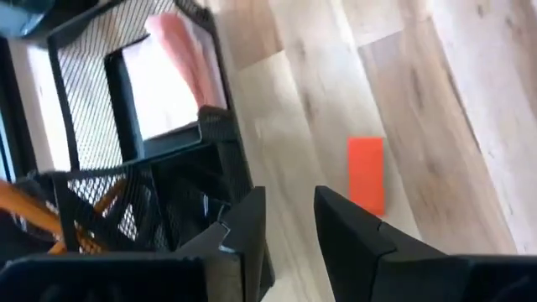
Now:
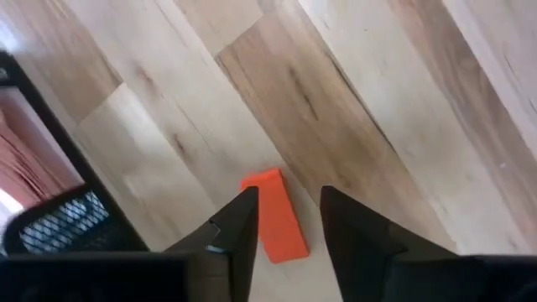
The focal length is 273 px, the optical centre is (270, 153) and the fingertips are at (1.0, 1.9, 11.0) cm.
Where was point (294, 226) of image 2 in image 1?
[378, 186]
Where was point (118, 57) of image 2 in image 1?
[286, 32]
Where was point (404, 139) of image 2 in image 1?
[490, 144]
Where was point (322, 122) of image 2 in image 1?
[425, 113]
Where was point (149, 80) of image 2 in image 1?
[303, 53]
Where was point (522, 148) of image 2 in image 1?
out of view
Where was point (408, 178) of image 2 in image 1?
[486, 174]
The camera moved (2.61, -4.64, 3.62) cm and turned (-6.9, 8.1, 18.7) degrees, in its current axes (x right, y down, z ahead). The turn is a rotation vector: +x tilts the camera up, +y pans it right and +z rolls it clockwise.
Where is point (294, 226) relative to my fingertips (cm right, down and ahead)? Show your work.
Match in image 1: (378, 186)
Lens distortion: small
Without the rotation = (378, 186) rotated by (6.9, -8.1, -18.7) degrees = (335, 124)
Disparity in y = 124 − 226 = -102 px
Pixels from centre = 124 − 153 = -29 px
Depth = (focal length × move down − pixels from centre × move ahead) ÷ disparity = (273 × (-4.64) − (-29) × 3.62) ÷ (-102) = (-1266.72 − (-104.98)) ÷ (-102) = -1161.74 ÷ (-102) = 11.4 cm
Right of the camera = (x − centre x) × depth ÷ focal length = (294 − 270) × 11.4 ÷ 273 = 1.0 cm
Down from the camera = (y − centre y) × depth ÷ focal length = (226 − 153) × 11.4 ÷ 273 = 3.0 cm
From the fingertips = (right, down, depth) − fingertips = (1.0, 3.0, 11.4) − (1.0, 1.9, 11.0) = (0.0, 1.1, 0.4) cm
Is that point where the fingertips would close? maybe
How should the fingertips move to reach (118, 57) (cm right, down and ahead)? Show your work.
Match in image 1: (286, 32)
Lens distortion: small
Without the rotation = (286, 32) rotated by (6.9, -8.1, -18.7) degrees = (199, -3)
Disparity in x = 199 − 118 = 81 px
Pixels from centre = 199 − 270 = -71 px
Depth = (focal length × move right − pixels from centre × move ahead) ÷ disparity = (273 × 2.61 − (-71) × 3.62) ÷ 81 = (712.53 − (-257.02)) ÷ 81 = 969.55 ÷ 81 = 12.0 cm
Right of the camera = (x − centre x) × depth ÷ focal length = (118 − 270) × 12.0 ÷ 273 = -6.7 cm
Down from the camera = (y − centre y) × depth ÷ focal length = (57 − 153) × 12.0 ÷ 273 = -4.2 cm
From the fingertips = (right, down, depth) − fingertips = (-6.7, -4.2, 12.0) − (1.0, 1.9, 11.0) = (-7.7, -6.1, 1.0) cm
Is that point where the fingertips would close? no
